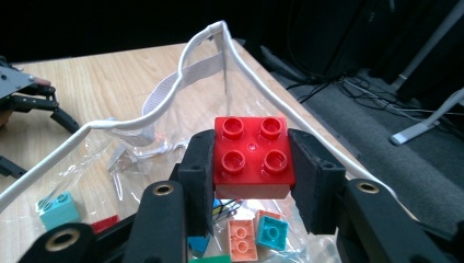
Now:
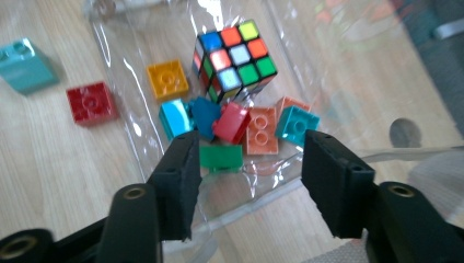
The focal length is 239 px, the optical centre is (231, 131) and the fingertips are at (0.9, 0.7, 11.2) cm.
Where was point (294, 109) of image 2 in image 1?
[265, 217]
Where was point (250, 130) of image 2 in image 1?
[232, 241]
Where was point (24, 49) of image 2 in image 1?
[63, 198]
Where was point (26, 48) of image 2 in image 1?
[65, 197]
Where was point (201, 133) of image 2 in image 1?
[194, 248]
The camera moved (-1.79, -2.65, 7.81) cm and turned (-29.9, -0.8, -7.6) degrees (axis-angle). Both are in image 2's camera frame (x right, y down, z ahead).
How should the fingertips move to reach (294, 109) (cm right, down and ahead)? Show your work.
Same point in image 1: (265, 217)
Lens distortion: small
Corrected for the turn = (265, 217) rotated by (29.9, 0.8, 7.6) degrees = (264, 93)
Disparity in x = 264 − 294 = -30 px
Pixels from centre = 264 − 231 = 33 px
Depth = (focal length × move right − pixels from centre × move ahead) / disparity = (239 × (-1.79) − 33 × 7.81) / (-30) = (-427.81 − 257.73) / (-30) = -685.54 / (-30) = 22.9 cm
Right of the camera = (x − centre x) × depth / focal length = (294 − 231) × 22.9 / 239 = 6.0 cm
Down from the camera = (y − centre y) × depth / focal length = (109 − 131) × 22.9 / 239 = -2.1 cm
Offset = (right, down, depth) − fingertips = (6.0, -2.1, 22.9) − (0.9, 0.7, 11.2) = (5.1, -2.8, 11.7) cm
Would the fingertips close on that exact spot? no
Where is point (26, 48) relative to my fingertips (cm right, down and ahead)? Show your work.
Same point in image 1: (65, 197)
Lens distortion: small
Corrected for the turn = (65, 197) rotated by (29.9, 0.8, 7.6) degrees = (68, 47)
Disparity in x = 68 − 26 = 42 px
Pixels from centre = 68 − 231 = -163 px
Depth = (focal length × move right − pixels from centre × move ahead) / disparity = (239 × (-1.79) − (-163) × 7.81) / 42 = (-427.81 − (-1273.03)) / 42 = 845.22 / 42 = 20.1 cm
Right of the camera ≈ -17.4 cm
Down from the camera ≈ -7.0 cm
Offset = (right, down, depth) − fingertips = (-17.4, -7.0, 20.1) − (0.9, 0.7, 11.2) = (-18.3, -7.7, 8.9) cm
Would the fingertips close on that exact spot? no
